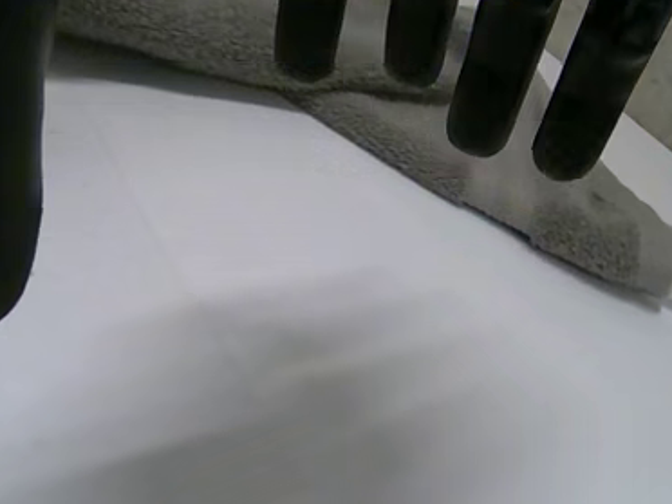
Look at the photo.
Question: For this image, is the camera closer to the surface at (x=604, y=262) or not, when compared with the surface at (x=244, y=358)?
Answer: No.

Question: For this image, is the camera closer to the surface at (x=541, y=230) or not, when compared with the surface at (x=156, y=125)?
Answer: No.

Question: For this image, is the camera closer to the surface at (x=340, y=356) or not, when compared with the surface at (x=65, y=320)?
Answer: No.

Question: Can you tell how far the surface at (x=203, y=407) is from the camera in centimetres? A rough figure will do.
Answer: 21 centimeters.

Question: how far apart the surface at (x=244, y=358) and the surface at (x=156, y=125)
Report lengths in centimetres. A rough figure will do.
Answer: 13 centimeters.

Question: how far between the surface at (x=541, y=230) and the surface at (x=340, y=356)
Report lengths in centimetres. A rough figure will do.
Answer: 17 centimeters.

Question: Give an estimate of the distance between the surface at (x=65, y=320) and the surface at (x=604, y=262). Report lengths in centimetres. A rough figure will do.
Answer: 28 centimeters.

